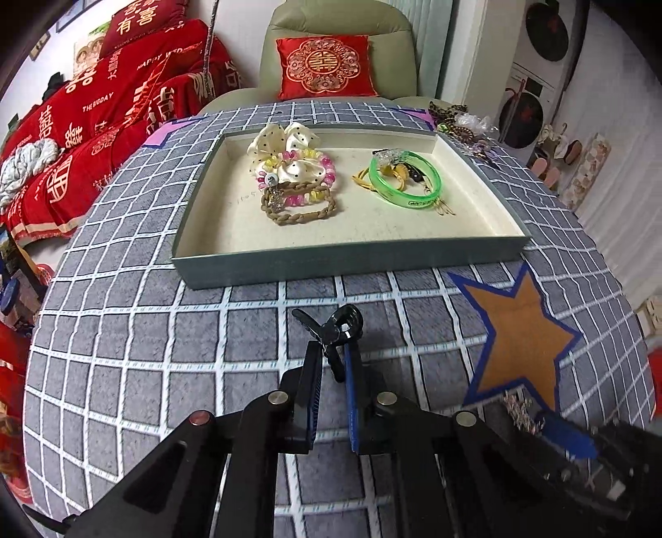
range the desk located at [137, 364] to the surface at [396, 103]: 1240 mm.
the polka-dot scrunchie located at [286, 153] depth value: 220 mm.
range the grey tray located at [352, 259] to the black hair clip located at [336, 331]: 59 mm.
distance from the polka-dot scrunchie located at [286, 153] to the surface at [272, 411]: 223 mm.
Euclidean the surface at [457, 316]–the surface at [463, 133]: 418 mm.
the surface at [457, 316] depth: 167 mm.
